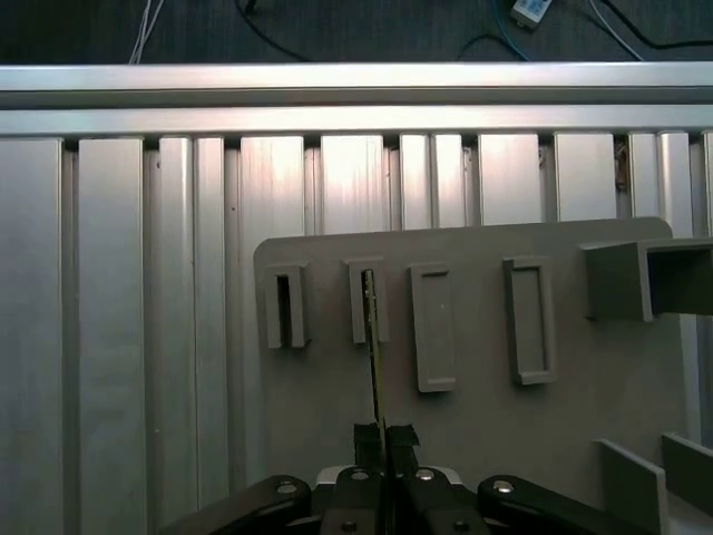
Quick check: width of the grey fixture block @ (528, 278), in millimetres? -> 21
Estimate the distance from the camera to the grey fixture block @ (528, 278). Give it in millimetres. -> 206
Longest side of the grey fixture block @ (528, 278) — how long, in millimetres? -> 58
